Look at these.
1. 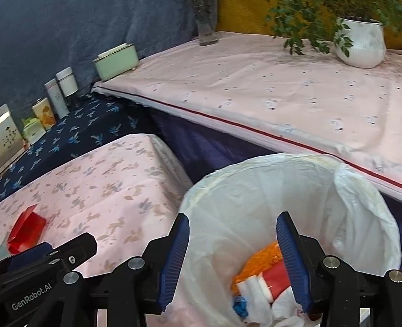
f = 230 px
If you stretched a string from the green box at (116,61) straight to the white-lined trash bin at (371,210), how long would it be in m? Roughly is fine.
0.99
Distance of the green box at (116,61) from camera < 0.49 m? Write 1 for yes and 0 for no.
0
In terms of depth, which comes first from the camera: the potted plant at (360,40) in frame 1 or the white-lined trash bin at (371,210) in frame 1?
white-lined trash bin
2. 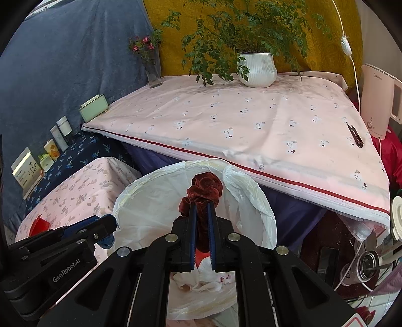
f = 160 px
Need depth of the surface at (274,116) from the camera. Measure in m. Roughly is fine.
0.32
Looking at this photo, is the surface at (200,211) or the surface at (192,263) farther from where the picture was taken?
surface at (200,211)
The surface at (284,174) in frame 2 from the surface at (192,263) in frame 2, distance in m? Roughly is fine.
0.19
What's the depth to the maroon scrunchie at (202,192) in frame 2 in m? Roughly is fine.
0.13
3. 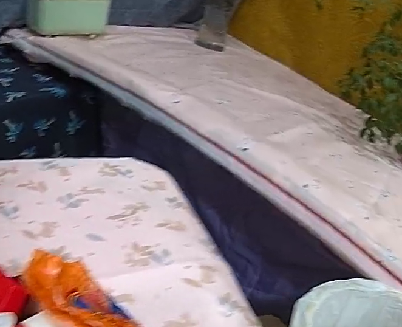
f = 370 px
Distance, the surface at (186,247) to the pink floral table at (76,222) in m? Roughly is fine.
0.12
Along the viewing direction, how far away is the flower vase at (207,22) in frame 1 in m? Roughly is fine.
0.97
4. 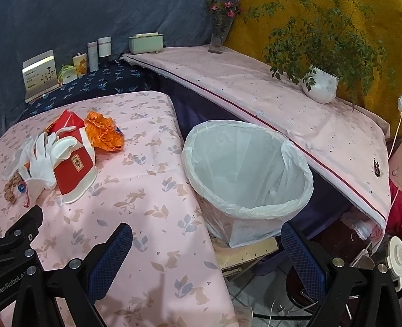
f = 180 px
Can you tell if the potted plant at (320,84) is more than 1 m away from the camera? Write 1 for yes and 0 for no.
0
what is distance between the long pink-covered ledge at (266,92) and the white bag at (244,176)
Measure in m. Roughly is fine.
0.30
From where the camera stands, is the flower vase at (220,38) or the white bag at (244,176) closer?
white bag
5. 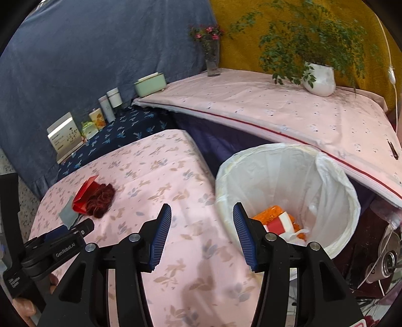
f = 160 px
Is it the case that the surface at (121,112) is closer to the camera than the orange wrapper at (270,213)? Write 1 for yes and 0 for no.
0
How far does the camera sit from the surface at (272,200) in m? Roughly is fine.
0.39
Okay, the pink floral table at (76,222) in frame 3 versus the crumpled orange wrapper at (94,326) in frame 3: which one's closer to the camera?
crumpled orange wrapper
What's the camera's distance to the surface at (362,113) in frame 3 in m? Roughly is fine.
1.02
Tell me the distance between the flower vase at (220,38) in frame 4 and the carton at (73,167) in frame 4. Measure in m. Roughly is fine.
1.18
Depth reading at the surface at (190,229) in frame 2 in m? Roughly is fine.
0.09
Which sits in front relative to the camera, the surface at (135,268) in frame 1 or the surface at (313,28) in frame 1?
surface at (135,268) in frame 1
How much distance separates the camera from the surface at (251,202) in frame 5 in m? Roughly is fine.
0.37
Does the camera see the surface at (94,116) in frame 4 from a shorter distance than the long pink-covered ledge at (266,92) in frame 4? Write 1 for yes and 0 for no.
1
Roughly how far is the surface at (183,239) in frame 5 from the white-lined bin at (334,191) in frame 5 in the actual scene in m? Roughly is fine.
0.29
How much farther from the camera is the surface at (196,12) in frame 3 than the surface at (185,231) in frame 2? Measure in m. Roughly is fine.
1.20
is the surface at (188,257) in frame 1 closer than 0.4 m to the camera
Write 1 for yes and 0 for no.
1
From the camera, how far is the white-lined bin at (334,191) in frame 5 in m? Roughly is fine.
0.21
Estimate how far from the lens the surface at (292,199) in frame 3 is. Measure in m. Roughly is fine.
0.48
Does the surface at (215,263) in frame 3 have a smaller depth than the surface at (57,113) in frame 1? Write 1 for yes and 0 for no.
1
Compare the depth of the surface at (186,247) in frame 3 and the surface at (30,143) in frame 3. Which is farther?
surface at (30,143) in frame 3
